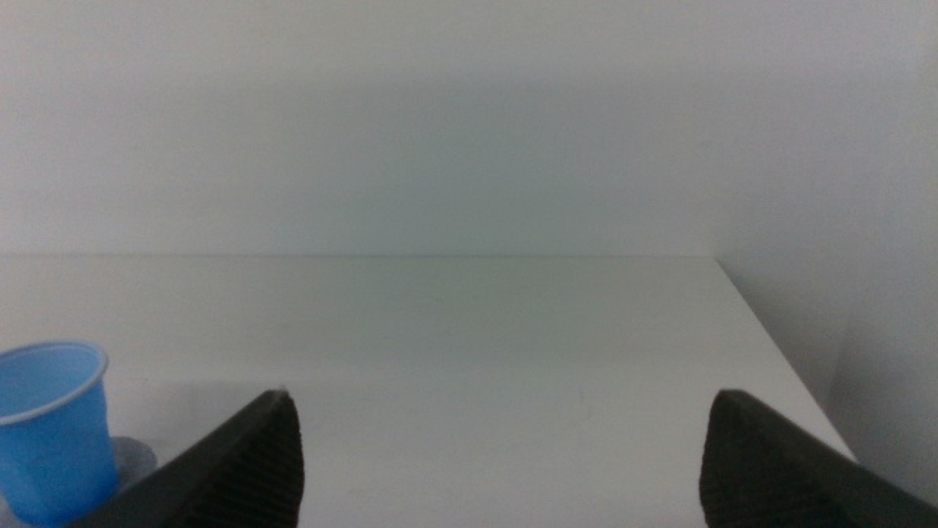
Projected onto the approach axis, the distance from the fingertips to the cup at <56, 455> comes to 16.5 cm.
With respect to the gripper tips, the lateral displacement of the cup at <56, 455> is 20.4 cm to the left.
